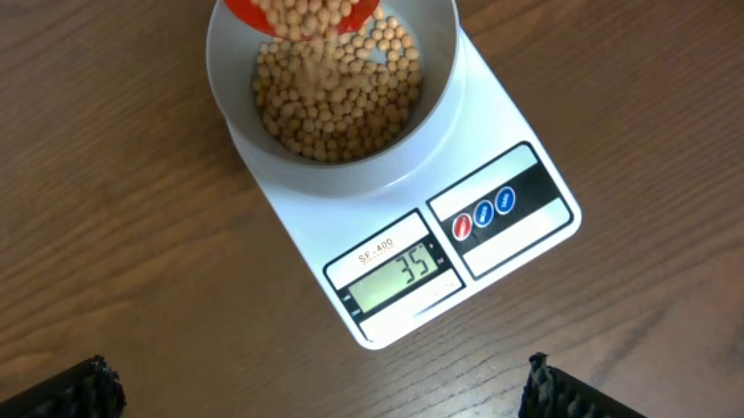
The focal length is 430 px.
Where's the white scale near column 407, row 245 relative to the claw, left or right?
Right.
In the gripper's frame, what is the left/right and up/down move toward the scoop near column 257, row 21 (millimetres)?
27 millimetres left, 75 millimetres up.
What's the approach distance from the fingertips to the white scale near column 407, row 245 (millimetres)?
157 millimetres.
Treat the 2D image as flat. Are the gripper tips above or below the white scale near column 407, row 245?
Below.
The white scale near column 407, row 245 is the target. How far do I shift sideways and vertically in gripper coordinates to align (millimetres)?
50 millimetres right, 43 millimetres down.
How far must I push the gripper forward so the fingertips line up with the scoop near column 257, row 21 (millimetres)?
132 millimetres.
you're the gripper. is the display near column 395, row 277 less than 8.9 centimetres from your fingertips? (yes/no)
No.
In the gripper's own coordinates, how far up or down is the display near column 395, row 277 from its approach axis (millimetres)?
61 millimetres down.
